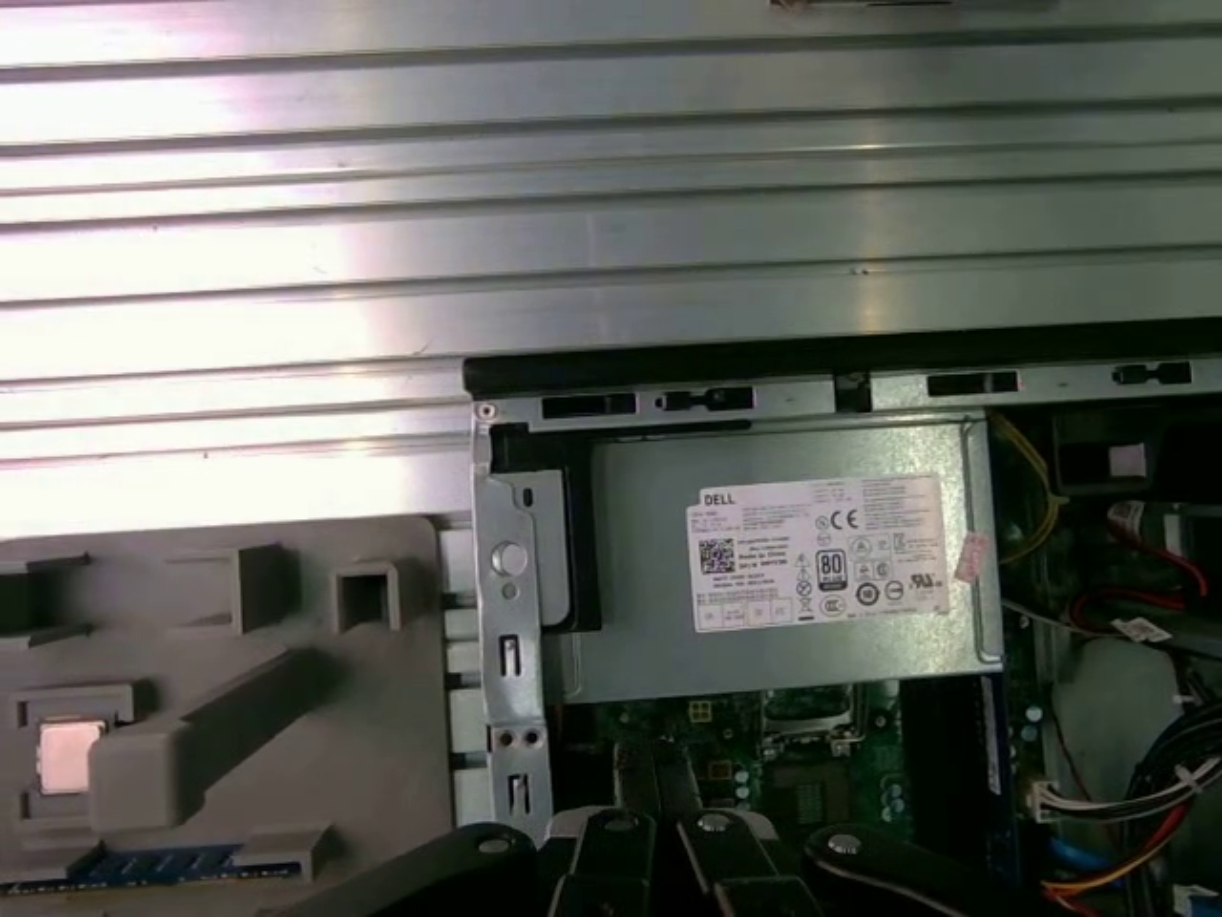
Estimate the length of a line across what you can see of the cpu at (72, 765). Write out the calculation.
Actual size ≈ 3.4 cm
Endpoints: (72, 721), (72, 793)
Size in the image = 793 − 721 = 72 px
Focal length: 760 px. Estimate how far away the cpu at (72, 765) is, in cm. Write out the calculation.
Depth = focal length × actual size / size in the image = 760 × 3.4 / 72 = 35.9 cm
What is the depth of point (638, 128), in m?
0.393
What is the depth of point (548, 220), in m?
0.390
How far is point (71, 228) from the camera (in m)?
0.382
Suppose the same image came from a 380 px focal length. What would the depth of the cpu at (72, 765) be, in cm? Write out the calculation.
Depth = focal length × actual size / size in the image = 380 × 3.4 / 72 = 17.9 cm
